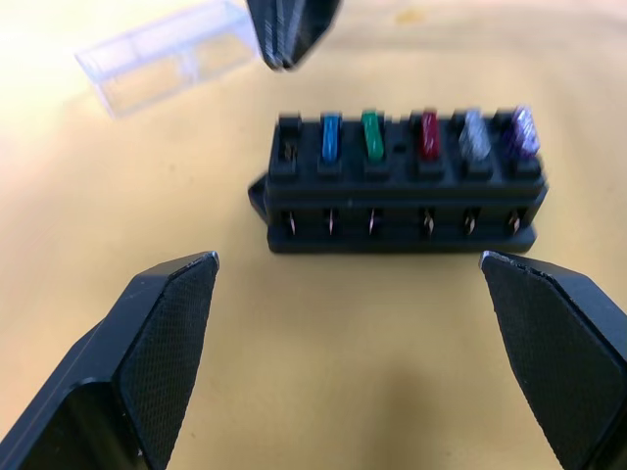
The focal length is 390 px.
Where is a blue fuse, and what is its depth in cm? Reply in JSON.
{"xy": [331, 122], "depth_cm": 13.8}
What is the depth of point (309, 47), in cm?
11.2
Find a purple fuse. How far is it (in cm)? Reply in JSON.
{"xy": [525, 142], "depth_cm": 12.2}
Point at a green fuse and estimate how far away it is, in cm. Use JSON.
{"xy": [368, 117], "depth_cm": 13.5}
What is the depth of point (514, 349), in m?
0.086
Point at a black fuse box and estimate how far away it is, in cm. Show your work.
Location: (406, 201)
Opposite edges: (256, 181), (544, 179)
Size in the image = sqrt((544 - 256)**2 + (181 - 179)**2) = 288 px
Actual size ~ 10.4 cm
Distance from the camera = focal length * actual size / size in the image = 390 * 10.4 / 288 = 14.1 cm
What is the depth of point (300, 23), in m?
0.098
